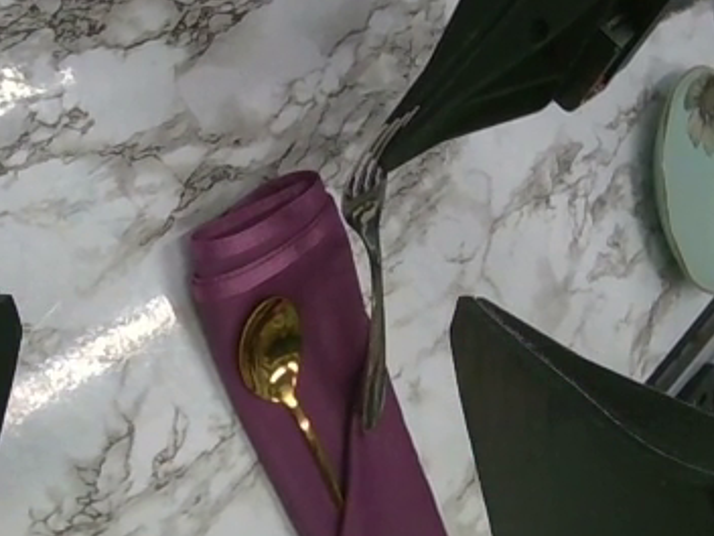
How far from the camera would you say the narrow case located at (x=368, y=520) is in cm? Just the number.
41.8
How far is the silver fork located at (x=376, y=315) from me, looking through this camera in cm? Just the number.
41.1
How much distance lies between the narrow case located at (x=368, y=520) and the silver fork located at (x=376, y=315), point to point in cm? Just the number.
10.5
